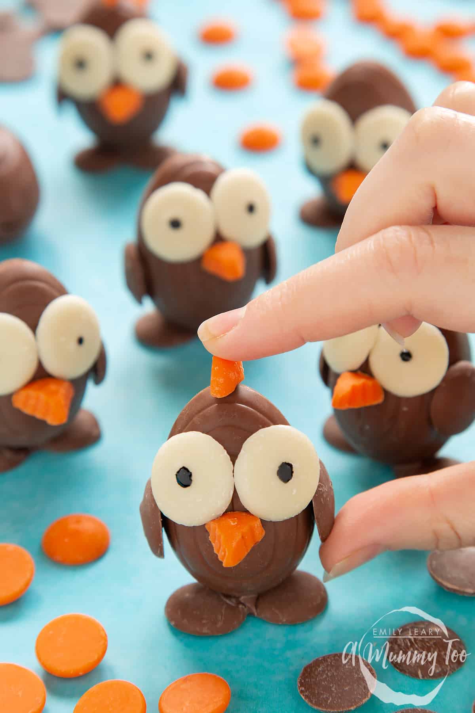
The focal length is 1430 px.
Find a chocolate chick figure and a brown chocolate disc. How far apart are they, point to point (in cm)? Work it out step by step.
Chocolate chick figure: at (238, 509), depth ≈ 35.2 cm
Brown chocolate disc: at (426, 651), depth ≈ 35.9 cm
Gap across the image ≈ 5.9 cm
Depth gap = 35.9 - 35.2 = 0.7 cm
Distance = √(gap across the image² + depth gap²) = √(5.9² + 0.7²) = 5.9 cm
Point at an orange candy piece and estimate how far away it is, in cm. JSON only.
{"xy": [71, 645], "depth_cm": 36.1}
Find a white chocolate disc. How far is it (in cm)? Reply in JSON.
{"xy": [196, 473], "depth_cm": 34.6}
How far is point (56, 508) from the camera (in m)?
0.412
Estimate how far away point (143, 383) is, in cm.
46.5
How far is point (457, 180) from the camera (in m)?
0.318
